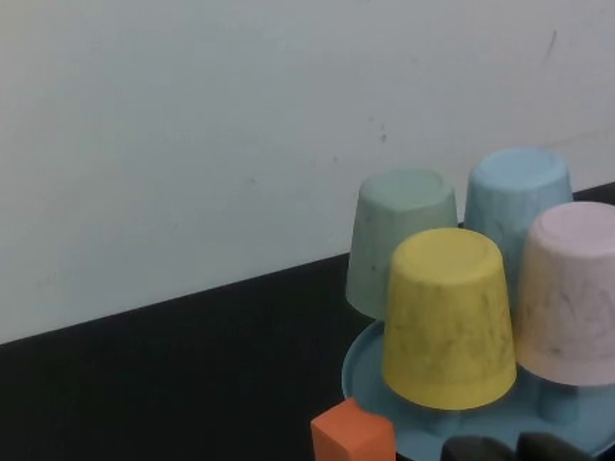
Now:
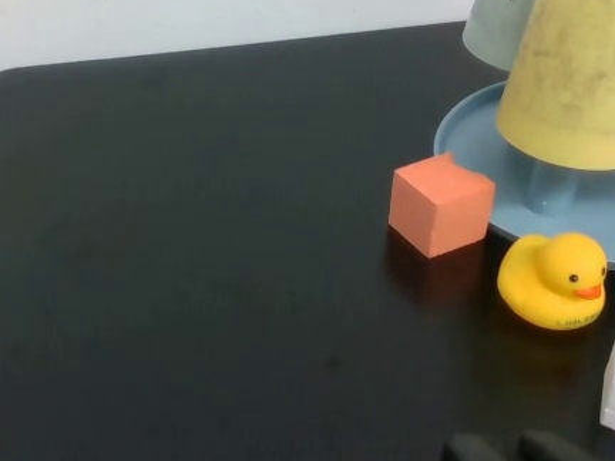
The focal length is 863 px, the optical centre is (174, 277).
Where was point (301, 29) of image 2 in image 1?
[217, 278]
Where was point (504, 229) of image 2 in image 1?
[409, 457]
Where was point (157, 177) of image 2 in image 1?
[116, 444]
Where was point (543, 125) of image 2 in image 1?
[416, 380]
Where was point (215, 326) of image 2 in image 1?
out of view
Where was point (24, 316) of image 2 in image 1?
out of view
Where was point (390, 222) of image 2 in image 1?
out of view
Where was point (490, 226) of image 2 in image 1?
[397, 456]
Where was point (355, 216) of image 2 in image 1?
[288, 458]
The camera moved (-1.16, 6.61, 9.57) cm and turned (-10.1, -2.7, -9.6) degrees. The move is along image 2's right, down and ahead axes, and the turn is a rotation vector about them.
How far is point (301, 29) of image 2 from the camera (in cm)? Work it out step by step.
In image 1: (217, 278)
Lens distortion: small
With the camera's turn undone = (217, 278) rotated by (10.1, 2.7, 9.6) degrees = (271, 136)
Shift in y = 136 - 29 = 107 px
Pixels from centre = 136 - 277 = -141 px
Depth = (focal length × move down - pixels from centre × move ahead) / shift = (863 × 6.61 - (-141) × 9.57) / 107 = (5704.43 - (-1349.37)) / 107 = 7053.8 / 107 = 65.9 cm
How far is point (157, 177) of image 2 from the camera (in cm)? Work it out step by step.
In image 1: (116, 444)
Lens distortion: small
With the camera's turn undone = (116, 444) rotated by (10.1, 2.7, 9.6) degrees = (143, 282)
Shift in y = 282 - 177 = 105 px
Pixels from centre = 282 - 277 = 5 px
Depth = (focal length × move down - pixels from centre × move ahead) / shift = (863 × 6.61 - 5 × 9.57) / 105 = (5704.43 - 47.85) / 105 = 5656.58 / 105 = 53.9 cm
